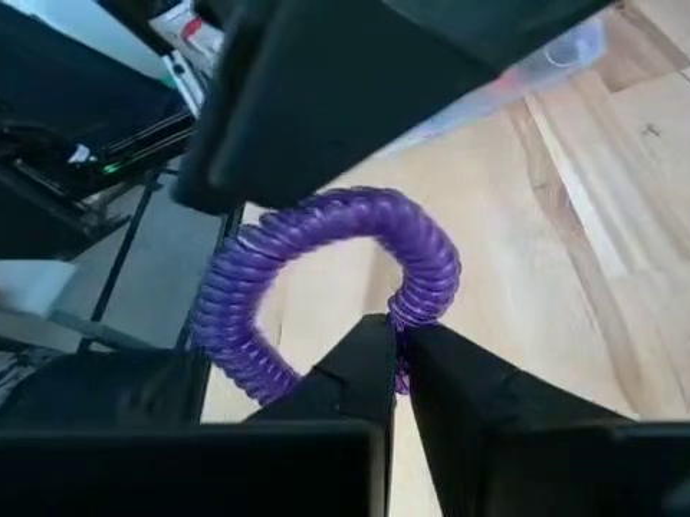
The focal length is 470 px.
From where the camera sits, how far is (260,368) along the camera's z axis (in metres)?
0.097

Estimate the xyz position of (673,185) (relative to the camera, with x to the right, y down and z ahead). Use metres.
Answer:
(0.155, -0.034, 0.220)

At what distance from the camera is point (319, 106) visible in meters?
0.062

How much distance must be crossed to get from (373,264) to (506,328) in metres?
0.097

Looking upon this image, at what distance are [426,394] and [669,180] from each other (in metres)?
0.202

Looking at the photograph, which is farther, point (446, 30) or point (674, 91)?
point (674, 91)

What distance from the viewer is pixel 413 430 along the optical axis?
0.222 metres

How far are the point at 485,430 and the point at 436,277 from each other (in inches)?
1.40

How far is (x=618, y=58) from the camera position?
28.1 centimetres

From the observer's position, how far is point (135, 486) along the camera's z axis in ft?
0.119

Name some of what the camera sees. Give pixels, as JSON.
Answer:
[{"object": "purple coiled ring", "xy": [318, 280]}]

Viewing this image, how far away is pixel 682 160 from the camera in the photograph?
225 millimetres

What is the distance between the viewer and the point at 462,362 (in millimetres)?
79

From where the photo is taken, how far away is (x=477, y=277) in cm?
25.0

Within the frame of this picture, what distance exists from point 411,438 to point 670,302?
126 millimetres

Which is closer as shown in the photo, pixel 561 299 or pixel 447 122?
pixel 561 299

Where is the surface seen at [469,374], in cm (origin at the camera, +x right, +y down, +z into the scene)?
(2.0, 1.8, 7.4)

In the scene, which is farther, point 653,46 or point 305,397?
point 653,46
